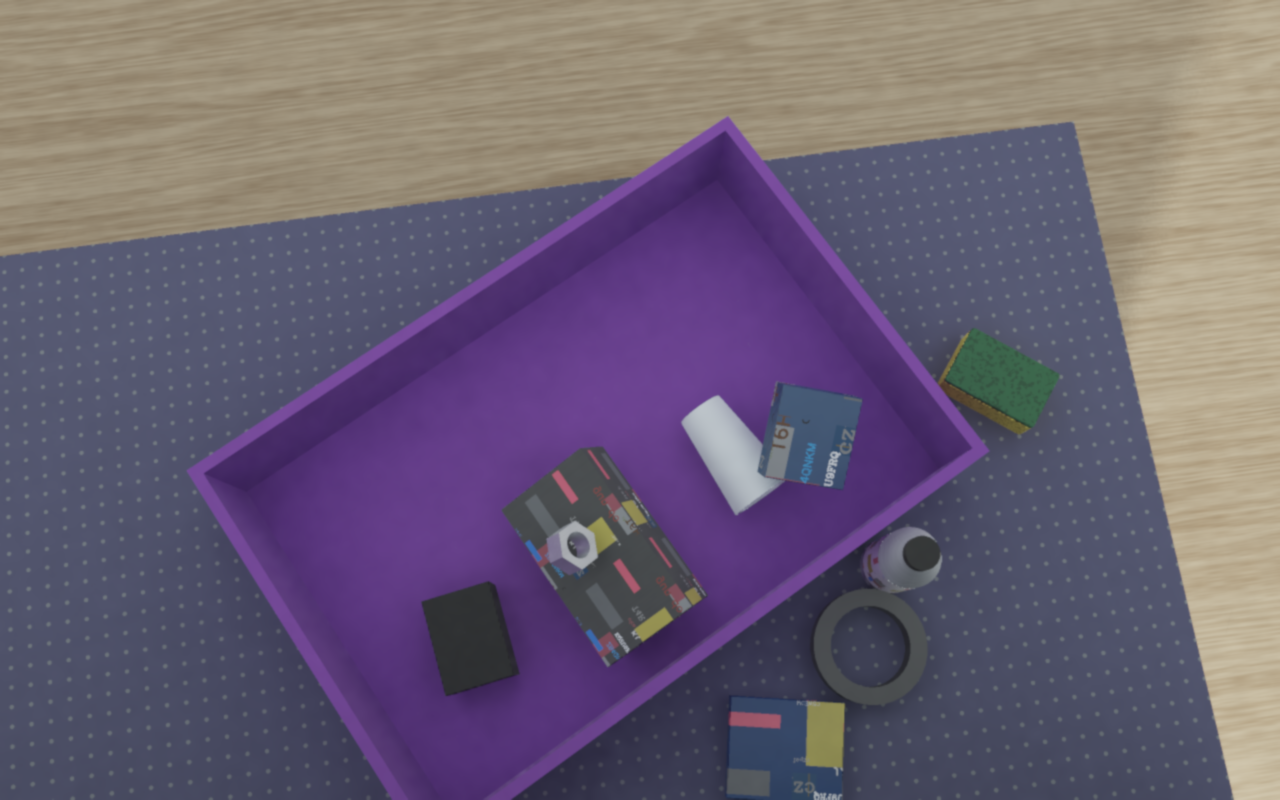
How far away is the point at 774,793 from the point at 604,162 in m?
1.293

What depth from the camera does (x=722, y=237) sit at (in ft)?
3.951

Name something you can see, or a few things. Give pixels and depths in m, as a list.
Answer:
- box (784, 749): 1.075 m

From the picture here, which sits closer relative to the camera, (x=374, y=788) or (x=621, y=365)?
(x=374, y=788)

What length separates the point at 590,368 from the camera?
1173 millimetres

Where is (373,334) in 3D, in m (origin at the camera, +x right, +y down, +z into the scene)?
(-0.274, -0.067, 1.183)

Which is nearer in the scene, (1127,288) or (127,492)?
(127,492)

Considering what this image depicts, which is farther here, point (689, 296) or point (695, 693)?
point (689, 296)

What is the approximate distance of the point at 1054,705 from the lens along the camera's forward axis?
43.51 inches

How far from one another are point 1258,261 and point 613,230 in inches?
56.22

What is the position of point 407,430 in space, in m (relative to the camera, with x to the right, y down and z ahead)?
(-0.234, 0.031, 1.158)

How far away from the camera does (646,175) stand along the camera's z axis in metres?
1.094

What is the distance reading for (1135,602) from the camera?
1.127 metres

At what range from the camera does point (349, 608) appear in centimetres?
111.9

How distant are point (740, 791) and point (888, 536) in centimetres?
27.4

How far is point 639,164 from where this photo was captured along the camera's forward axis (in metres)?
2.071

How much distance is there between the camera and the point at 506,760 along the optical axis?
108.9cm

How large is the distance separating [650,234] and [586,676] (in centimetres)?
45.4
